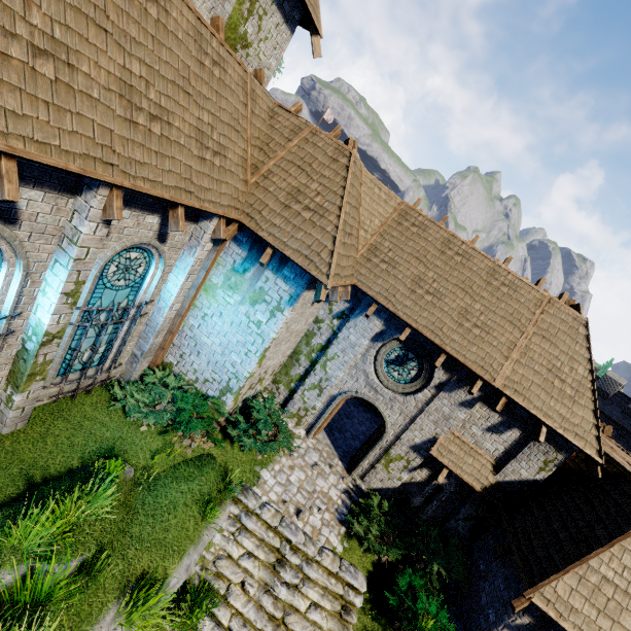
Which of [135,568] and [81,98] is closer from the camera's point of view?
[81,98]

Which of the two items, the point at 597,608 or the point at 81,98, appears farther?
the point at 597,608

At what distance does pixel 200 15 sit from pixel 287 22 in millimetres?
5171

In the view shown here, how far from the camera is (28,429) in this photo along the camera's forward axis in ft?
23.8

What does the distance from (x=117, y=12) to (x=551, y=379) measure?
13121 millimetres

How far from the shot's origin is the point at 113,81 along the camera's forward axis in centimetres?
515

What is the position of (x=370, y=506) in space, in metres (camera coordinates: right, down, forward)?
(1.78, 6.23, 10.67)

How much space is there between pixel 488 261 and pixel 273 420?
907 cm

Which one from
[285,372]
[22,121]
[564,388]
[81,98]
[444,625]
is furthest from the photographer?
[285,372]

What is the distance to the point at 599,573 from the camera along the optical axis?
7.64m

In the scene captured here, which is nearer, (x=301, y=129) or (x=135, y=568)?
(x=135, y=568)

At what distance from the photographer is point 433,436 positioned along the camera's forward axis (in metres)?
11.0

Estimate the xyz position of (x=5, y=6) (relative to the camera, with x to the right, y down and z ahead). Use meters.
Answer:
(-3.57, -3.56, 3.85)

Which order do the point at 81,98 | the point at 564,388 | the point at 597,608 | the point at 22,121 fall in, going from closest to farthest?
the point at 22,121, the point at 81,98, the point at 597,608, the point at 564,388

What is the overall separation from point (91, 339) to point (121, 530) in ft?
14.0

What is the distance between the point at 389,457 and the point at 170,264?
31.0 feet

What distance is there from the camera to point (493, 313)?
10676mm

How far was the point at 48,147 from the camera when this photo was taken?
14.3 feet

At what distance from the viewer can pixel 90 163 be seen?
4895 mm

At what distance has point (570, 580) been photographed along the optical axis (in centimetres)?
756

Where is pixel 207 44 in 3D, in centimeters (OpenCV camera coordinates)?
(-231, -579, 710)

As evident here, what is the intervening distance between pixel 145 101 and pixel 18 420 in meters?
6.89

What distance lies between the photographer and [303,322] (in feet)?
36.4
